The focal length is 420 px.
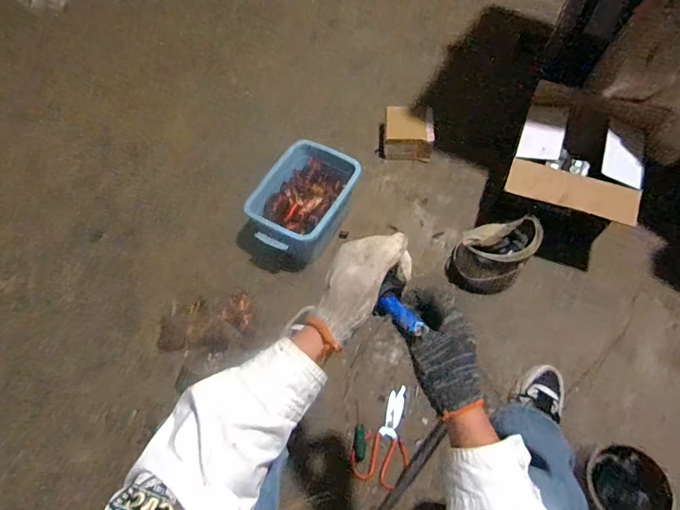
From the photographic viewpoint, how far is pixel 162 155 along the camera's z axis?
51.28 inches

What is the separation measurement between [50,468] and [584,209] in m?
1.259

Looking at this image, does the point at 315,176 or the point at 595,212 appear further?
the point at 315,176

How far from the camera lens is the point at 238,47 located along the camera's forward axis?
1541 millimetres

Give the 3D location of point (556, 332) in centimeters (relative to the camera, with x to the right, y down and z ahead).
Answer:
(52.1, 18.5, 99.0)

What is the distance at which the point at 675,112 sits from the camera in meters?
0.783

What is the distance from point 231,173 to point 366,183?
405mm

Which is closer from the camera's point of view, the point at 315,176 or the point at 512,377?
the point at 512,377

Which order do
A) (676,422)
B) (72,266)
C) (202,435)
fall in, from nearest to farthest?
1. (202,435)
2. (676,422)
3. (72,266)

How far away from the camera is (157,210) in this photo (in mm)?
1183

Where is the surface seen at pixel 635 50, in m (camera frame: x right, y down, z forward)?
(0.583, -0.403, 0.832)

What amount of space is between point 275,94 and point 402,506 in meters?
1.248

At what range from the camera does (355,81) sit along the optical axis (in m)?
1.407

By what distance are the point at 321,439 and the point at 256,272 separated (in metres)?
0.413

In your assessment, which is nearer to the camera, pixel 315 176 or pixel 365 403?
pixel 365 403

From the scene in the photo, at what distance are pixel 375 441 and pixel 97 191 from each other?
1.051 m

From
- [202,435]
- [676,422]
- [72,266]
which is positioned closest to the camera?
[202,435]

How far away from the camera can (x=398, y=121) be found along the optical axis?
46.23 inches

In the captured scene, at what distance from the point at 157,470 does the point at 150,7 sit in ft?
5.954

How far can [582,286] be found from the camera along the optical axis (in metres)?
1.009

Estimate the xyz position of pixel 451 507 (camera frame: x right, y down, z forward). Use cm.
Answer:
(10.7, 24.3, 39.2)

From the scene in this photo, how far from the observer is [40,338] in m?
1.004

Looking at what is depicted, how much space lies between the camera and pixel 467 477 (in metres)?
0.381
